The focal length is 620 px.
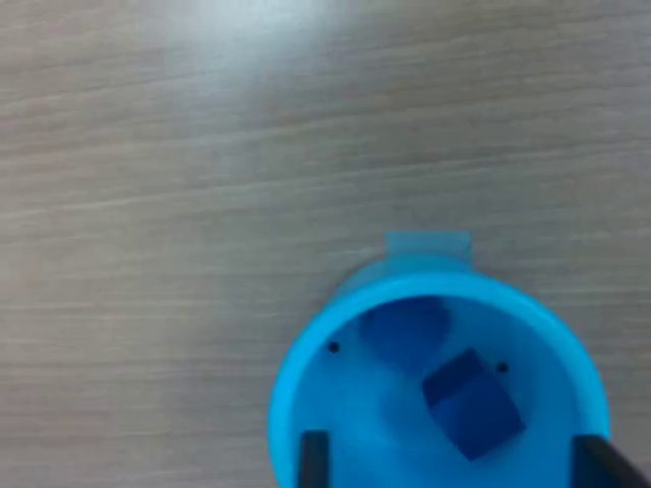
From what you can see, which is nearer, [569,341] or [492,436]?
[569,341]

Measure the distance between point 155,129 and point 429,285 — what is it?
13.3 centimetres

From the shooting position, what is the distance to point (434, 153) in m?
0.242

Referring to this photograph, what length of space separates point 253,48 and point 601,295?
167 millimetres

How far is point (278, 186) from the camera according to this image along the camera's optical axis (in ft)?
0.818

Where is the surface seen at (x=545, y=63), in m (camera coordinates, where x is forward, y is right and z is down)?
(0.233, 0.082, -0.068)

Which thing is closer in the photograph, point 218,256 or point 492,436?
point 492,436

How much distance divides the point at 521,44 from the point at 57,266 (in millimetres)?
205

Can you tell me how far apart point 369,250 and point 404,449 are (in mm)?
84

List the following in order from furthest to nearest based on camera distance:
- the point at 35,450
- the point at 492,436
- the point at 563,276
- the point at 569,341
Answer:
1. the point at 35,450
2. the point at 563,276
3. the point at 492,436
4. the point at 569,341

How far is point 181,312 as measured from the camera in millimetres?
262

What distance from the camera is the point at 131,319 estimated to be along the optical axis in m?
0.264

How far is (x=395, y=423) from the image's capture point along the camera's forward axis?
0.258 metres

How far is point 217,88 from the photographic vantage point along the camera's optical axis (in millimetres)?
244

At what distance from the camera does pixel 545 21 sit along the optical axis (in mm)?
231

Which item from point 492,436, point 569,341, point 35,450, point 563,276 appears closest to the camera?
point 569,341

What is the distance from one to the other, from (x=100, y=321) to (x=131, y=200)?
0.179ft

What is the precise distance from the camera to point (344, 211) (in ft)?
0.818

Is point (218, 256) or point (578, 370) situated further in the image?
point (218, 256)

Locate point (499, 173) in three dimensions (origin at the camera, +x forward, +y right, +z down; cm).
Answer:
(24.2, 6.8, -2.8)

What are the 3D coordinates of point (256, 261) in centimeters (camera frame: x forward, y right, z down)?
(25.6, -2.8, 0.7)

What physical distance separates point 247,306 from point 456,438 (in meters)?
0.097

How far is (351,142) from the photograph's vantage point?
0.244 metres
